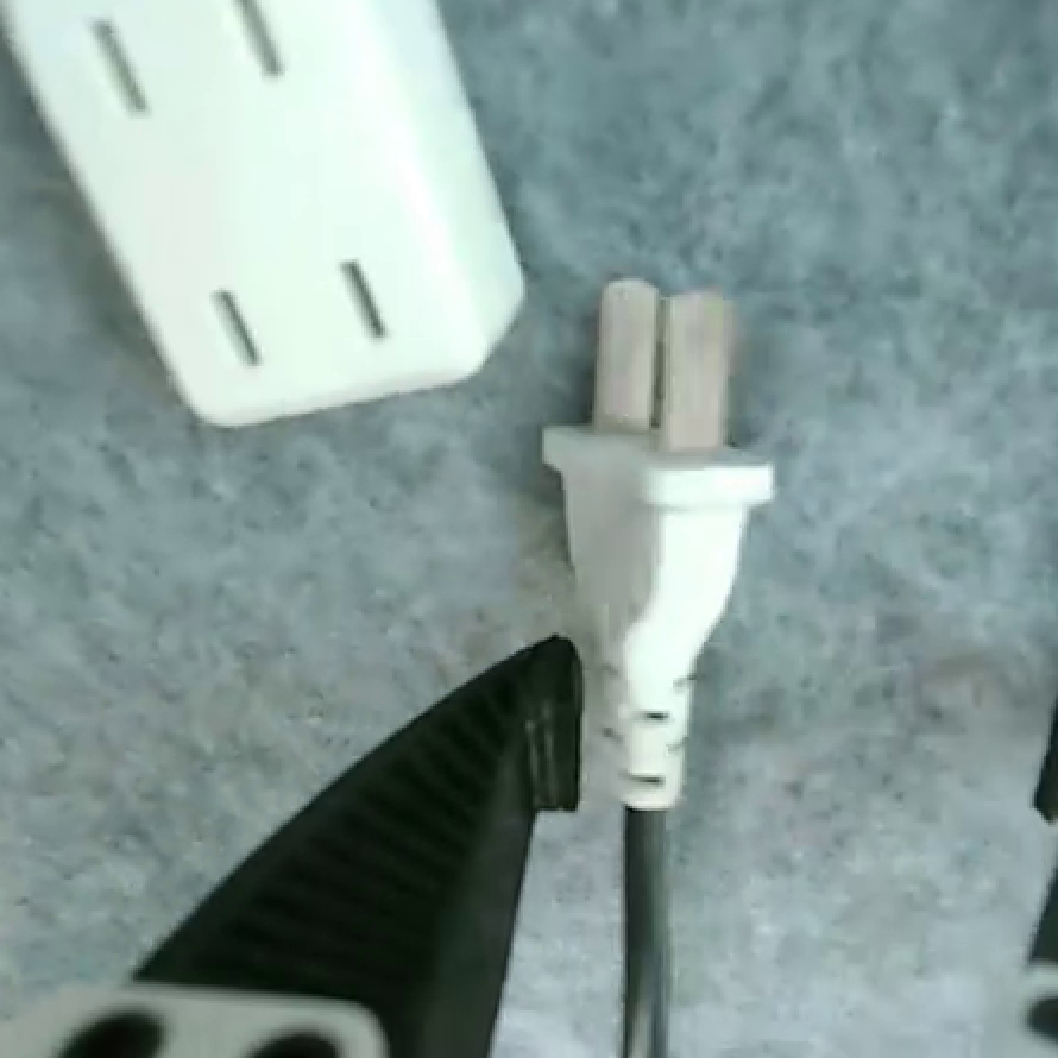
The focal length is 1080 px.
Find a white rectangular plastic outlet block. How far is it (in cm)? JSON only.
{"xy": [246, 84], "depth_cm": 9.4}
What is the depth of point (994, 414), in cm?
12.6
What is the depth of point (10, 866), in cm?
16.3
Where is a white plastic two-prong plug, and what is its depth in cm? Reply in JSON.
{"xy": [664, 495], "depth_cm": 11.5}
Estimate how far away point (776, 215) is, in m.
0.116
